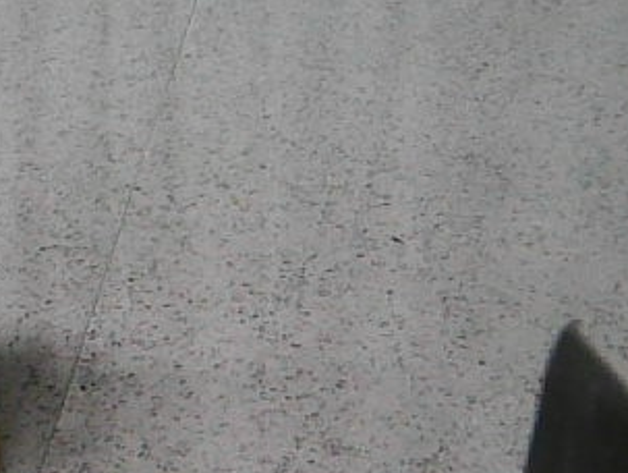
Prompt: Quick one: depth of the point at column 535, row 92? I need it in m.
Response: 0.552

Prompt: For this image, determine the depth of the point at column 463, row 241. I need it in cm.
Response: 45.8

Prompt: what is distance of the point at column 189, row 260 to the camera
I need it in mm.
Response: 442

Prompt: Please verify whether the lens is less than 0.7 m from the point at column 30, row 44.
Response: Yes.

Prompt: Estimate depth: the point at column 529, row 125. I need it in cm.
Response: 52.8

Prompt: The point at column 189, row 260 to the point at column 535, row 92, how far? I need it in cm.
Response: 21.9

